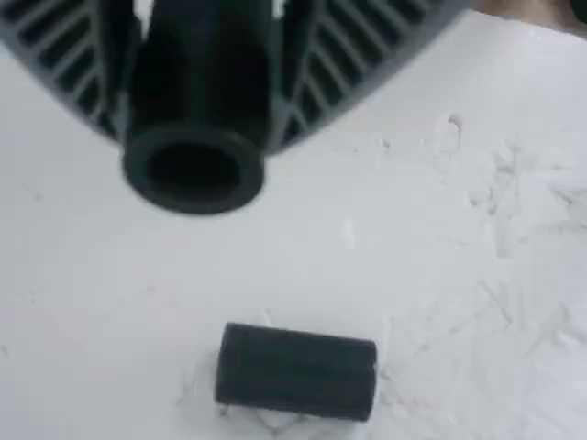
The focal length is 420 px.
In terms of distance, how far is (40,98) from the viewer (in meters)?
0.195

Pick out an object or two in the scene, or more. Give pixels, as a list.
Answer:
- black sleeve [193,169]
- spare sleeve [295,371]

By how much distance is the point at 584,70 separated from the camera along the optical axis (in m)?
0.191
